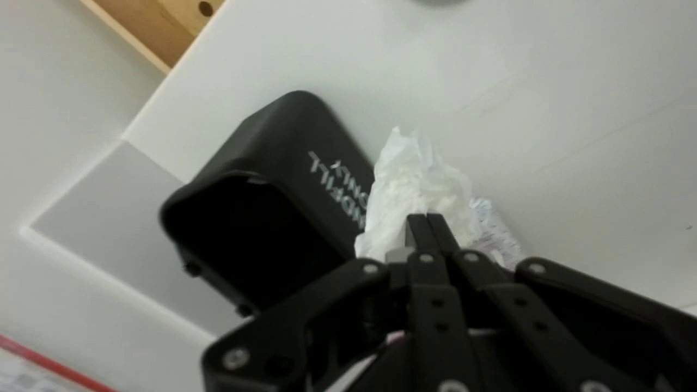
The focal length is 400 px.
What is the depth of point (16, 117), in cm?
42.1
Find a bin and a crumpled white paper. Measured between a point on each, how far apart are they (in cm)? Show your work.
Bin: pixel (294, 136), depth ~ 32.2 cm
Crumpled white paper: pixel (405, 179), depth ~ 18.3 cm
Gap in the image plane ~ 8.2 cm
Depth gap = 32.2 - 18.3 = 13.9 cm
Total distance = sqrt(gap in the image plane**2 + depth gap**2) = sqrt(8.2**2 + 13.9**2) = 16.1 cm
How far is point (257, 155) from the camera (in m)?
0.281
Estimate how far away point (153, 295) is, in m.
0.443
